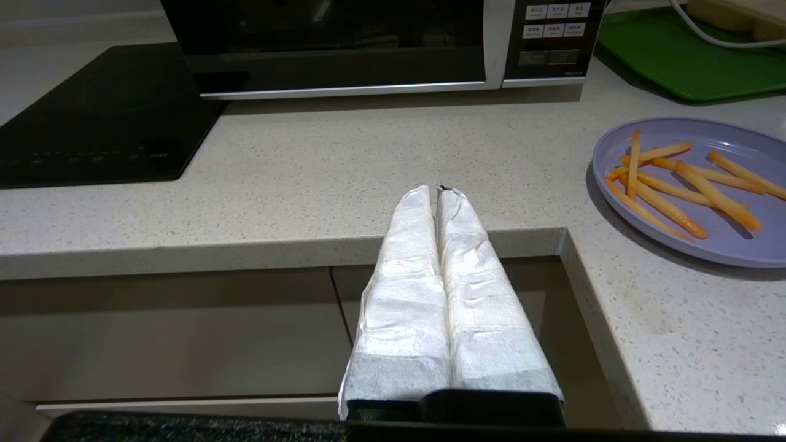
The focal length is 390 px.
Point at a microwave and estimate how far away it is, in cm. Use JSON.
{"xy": [268, 48], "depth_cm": 46.7}
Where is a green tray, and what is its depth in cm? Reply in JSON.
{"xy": [645, 35], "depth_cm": 61.2}
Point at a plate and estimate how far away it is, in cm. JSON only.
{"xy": [740, 247], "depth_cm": 29.8}
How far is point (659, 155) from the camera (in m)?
0.375
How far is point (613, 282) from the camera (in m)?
0.293
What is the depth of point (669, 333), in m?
0.263
